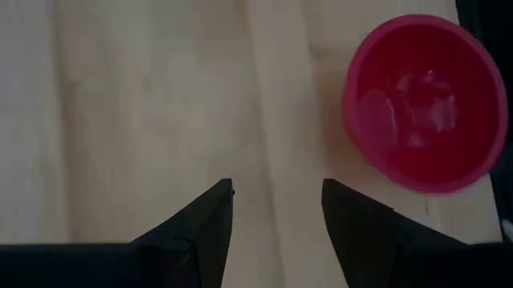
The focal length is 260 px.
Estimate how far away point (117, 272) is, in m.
0.035
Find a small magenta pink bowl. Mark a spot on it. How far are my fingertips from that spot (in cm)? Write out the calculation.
Where the fingertips would meet: pixel (282, 191), depth ≈ 11.0 cm
Small magenta pink bowl: pixel (424, 102), depth ≈ 20.8 cm
Ahead = object depth − fingertip depth = 20.8 − 11.0 = 9.8 cm
Right of the fingertips ≈ 12.4 cm
Down from the fingertips ≈ -5.4 cm
Total distance = √(ahead² + right² + down²) = √(9.8² + 12.4² + (-5.4)²) = 16.7 cm
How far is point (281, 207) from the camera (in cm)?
20.0
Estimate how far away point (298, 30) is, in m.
0.219
